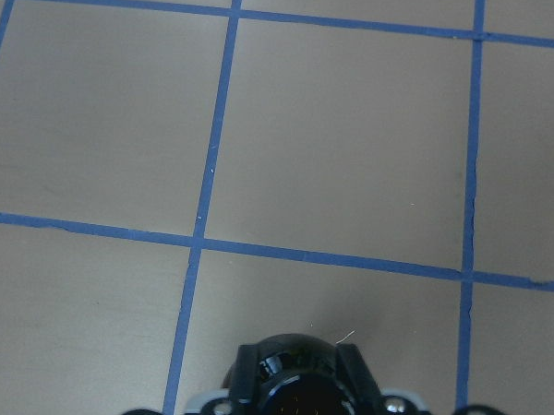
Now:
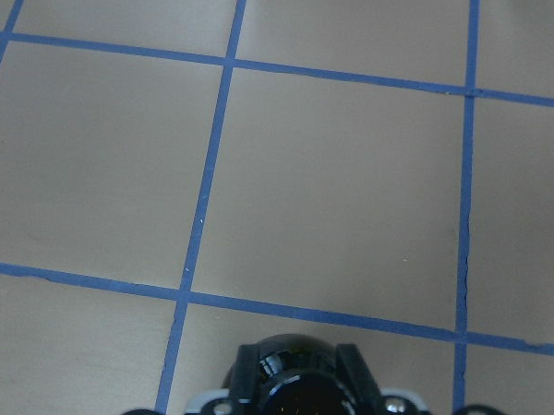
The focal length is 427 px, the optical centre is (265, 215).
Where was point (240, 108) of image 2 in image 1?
[247, 58]
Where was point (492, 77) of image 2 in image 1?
[501, 21]
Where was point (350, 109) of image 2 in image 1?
[357, 56]
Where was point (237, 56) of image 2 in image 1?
[243, 7]
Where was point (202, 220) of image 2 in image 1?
[213, 170]
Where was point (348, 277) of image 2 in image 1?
[356, 221]
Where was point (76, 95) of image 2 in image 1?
[84, 50]
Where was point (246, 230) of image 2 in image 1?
[256, 178]
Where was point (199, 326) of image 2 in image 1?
[213, 270]
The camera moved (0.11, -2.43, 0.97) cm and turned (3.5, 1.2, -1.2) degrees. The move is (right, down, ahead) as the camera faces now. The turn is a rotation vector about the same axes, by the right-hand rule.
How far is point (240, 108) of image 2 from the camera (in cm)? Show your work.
Same point in image 1: (247, 58)
Lens distortion: small
Corrected for the turn = (247, 58) rotated by (-3.5, -1.2, 1.2) degrees = (241, 86)
Parallax in y = 86 - 108 = -22 px
Pixels from centre = 86 - 215 = -129 px
Depth = (focal length * move down - pixels from centre * move ahead) / parallax = (427 * (-2.43) - (-129) * 0.97) / (-22) = (-1037.61 - (-125.13)) / (-22) = -912.48 / (-22) = 41.5 cm
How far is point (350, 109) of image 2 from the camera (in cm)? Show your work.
Same point in image 1: (357, 56)
Lens distortion: small
Corrected for the turn = (357, 56) rotated by (-3.5, -1.2, 1.2) degrees = (349, 87)
Parallax in y = 87 - 109 = -22 px
Pixels from centre = 87 - 215 = -128 px
Depth = (focal length * move down - pixels from centre * move ahead) / parallax = (427 * (-2.43) - (-128) * 0.97) / (-22) = (-1037.61 - (-124.16)) / (-22) = -913.45 / (-22) = 41.5 cm
